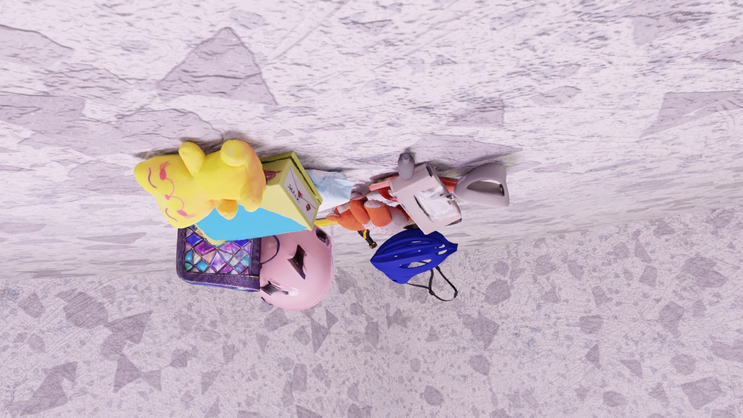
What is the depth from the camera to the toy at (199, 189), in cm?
81.3
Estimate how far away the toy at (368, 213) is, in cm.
120.8
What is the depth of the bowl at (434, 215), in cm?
141.4
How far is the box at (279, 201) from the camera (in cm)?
92.0
